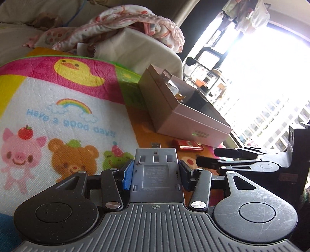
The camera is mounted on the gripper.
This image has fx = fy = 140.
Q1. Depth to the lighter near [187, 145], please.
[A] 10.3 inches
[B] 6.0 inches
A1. A

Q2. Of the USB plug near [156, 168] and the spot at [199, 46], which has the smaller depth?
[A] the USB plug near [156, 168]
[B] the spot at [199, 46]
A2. A

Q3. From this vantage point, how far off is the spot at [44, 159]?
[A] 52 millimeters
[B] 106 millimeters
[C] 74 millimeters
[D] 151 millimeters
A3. B

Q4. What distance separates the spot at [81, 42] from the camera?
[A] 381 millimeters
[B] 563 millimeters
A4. A

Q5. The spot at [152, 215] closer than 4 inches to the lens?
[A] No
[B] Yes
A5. B

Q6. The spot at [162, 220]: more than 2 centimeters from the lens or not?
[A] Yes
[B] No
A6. A

